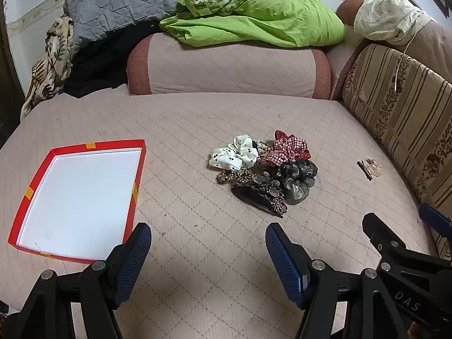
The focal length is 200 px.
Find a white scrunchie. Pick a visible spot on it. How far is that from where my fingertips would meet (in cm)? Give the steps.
Where the fingertips would meet: pixel (208, 225), depth ~ 13.1 cm
White scrunchie: pixel (239, 155), depth ~ 36.4 cm
Forward = object depth - fingertip depth = 36.4 - 13.1 = 23.3 cm
Right of the fingertips ~ 5.8 cm
Down from the fingertips ~ -7.1 cm
Straight-line distance = sqrt(forward**2 + right**2 + down**2) = sqrt(23.3**2 + 5.8**2 + (-7.1)**2) = 25.0 cm
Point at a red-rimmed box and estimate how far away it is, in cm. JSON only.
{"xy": [56, 205], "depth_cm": 29.1}
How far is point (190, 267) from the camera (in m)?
0.246
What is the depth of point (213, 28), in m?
0.513
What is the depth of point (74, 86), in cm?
62.1
